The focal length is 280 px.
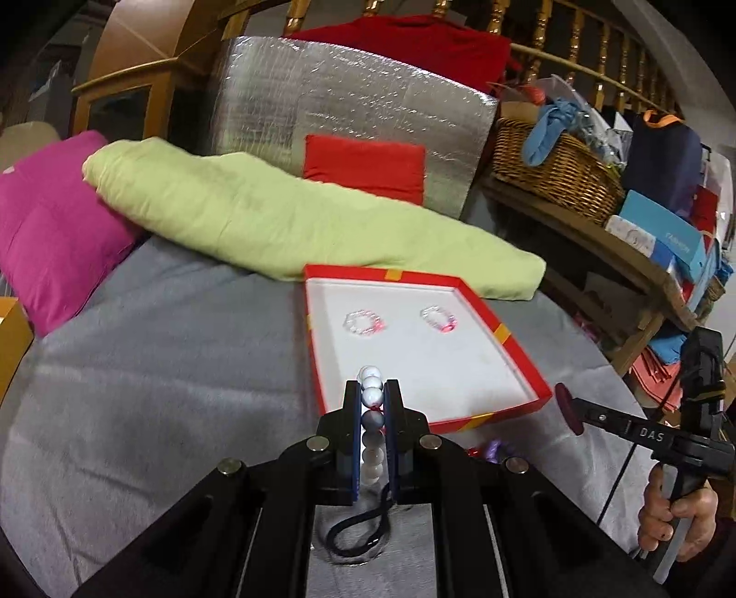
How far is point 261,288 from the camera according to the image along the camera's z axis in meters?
0.369

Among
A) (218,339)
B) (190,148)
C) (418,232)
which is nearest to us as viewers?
(218,339)

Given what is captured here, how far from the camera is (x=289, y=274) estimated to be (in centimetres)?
39.4

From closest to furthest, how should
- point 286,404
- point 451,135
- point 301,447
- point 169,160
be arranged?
1. point 301,447
2. point 286,404
3. point 169,160
4. point 451,135

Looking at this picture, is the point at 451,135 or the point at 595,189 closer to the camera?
the point at 595,189

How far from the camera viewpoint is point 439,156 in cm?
89.0

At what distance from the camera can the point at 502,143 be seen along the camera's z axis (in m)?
0.724

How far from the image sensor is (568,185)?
583 millimetres

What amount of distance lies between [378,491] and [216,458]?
0.126 m

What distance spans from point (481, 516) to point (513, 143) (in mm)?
946

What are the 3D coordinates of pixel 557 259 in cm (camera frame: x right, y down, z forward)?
(74.6, -22.0, 91.1)

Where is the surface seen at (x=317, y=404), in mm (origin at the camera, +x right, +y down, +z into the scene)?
(-45, 81, 244)

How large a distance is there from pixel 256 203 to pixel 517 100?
848 millimetres

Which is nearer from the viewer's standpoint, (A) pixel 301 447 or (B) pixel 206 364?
(A) pixel 301 447

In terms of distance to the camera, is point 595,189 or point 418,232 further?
point 595,189

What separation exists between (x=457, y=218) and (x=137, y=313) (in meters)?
1.064

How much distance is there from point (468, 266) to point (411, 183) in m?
0.508

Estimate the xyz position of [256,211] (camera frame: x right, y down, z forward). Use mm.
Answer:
(-157, -148, 362)

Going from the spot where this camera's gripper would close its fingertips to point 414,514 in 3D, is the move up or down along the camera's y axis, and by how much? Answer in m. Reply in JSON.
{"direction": "down", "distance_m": 0.115}

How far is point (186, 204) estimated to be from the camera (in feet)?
1.001

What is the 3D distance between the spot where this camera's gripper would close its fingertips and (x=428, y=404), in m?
0.157

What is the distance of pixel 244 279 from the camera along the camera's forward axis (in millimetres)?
375

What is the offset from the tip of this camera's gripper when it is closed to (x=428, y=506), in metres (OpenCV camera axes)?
(0.047, 0.113, 0.047)

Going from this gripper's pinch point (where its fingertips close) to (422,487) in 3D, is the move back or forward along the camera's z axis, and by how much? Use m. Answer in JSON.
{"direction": "back", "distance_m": 0.069}

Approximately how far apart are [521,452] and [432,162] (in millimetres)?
972

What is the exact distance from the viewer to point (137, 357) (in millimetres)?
214

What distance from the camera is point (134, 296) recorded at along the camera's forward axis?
0.275m
